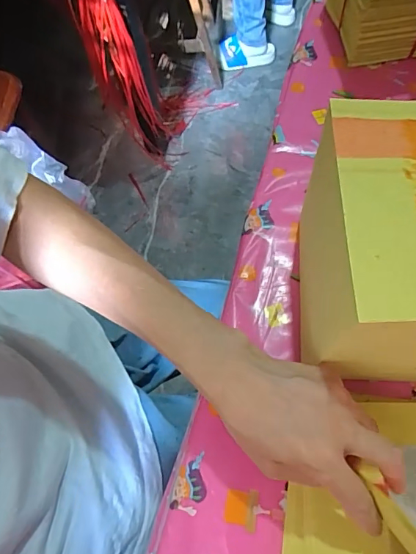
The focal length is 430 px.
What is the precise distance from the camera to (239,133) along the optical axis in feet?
4.634

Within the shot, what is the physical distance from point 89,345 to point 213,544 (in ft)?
0.964

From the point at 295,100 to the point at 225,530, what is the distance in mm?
447

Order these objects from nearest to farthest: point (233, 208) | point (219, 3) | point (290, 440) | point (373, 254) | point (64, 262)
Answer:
point (373, 254) < point (290, 440) < point (64, 262) < point (233, 208) < point (219, 3)

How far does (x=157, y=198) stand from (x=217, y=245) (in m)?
0.247

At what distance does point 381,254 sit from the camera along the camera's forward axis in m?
0.242

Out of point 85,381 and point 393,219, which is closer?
point 393,219

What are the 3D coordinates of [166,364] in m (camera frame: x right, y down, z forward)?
(-0.056, 0.124, 0.628)

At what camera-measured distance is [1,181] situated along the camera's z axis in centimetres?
30.6

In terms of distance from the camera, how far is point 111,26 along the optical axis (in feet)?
3.375

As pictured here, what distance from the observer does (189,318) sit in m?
0.305

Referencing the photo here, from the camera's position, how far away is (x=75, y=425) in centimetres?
48.1

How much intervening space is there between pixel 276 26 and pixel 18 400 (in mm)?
1629

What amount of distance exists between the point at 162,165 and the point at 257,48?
54.8 cm

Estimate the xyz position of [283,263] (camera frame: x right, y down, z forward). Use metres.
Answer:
(0.074, -0.013, 0.411)

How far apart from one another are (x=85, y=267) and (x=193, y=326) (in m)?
0.087

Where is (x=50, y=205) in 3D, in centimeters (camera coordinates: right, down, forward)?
(-11.0, -5.1, 32.1)

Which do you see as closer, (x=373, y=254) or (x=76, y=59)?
(x=373, y=254)

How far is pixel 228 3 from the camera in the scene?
1726 mm

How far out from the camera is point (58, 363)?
20.42 inches

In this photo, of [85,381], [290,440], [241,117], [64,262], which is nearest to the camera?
[290,440]

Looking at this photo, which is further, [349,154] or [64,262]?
[64,262]

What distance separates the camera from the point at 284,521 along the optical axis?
32.4 centimetres
